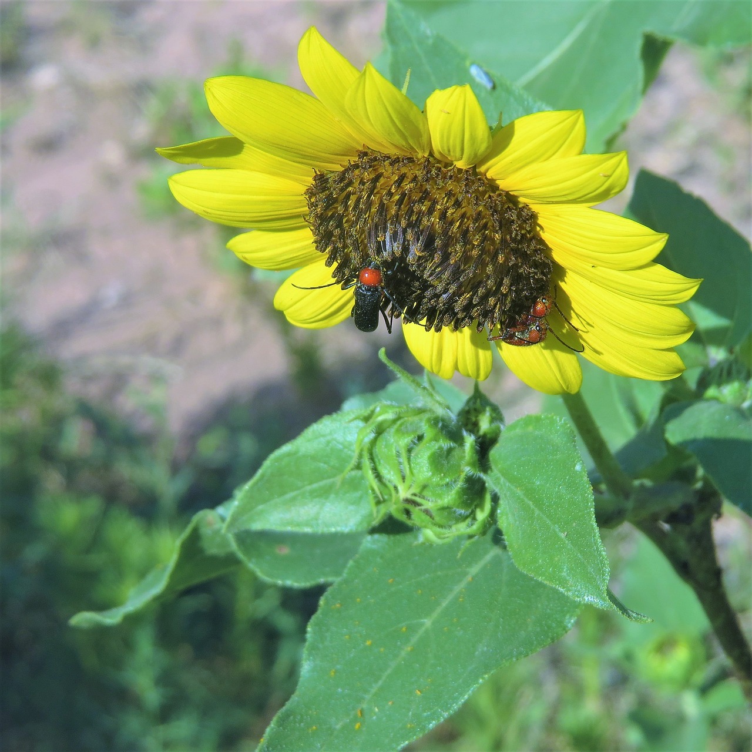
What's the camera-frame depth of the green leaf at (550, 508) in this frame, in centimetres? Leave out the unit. 20.4
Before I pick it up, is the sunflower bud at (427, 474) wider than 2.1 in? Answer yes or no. no
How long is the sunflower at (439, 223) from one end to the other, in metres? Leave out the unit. 0.100
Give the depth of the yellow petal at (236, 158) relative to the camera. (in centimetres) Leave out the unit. 22.2
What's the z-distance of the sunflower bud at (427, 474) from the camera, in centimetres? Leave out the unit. 21.6
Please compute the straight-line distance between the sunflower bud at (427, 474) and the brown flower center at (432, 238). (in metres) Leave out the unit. 0.044
